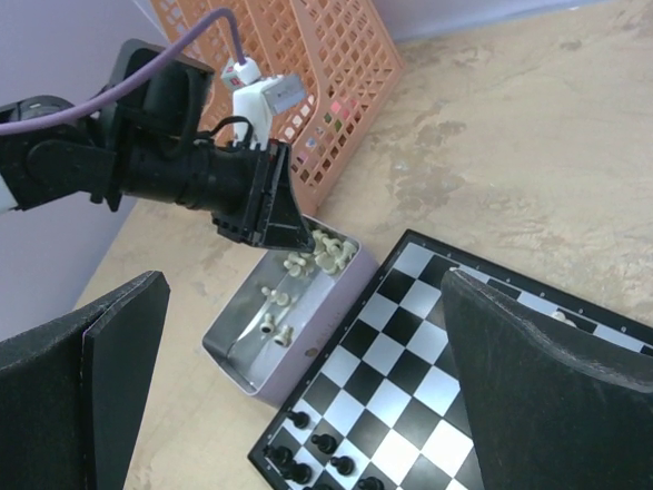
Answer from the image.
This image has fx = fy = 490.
<question>how much left or right till im lined up with the chessboard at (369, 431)</question>
<answer>right: 55mm</answer>
<question>Suppose you drive the end effector forward by 90mm. Would you still come up short of the chessboard? Yes or no?</question>
<answer>no</answer>
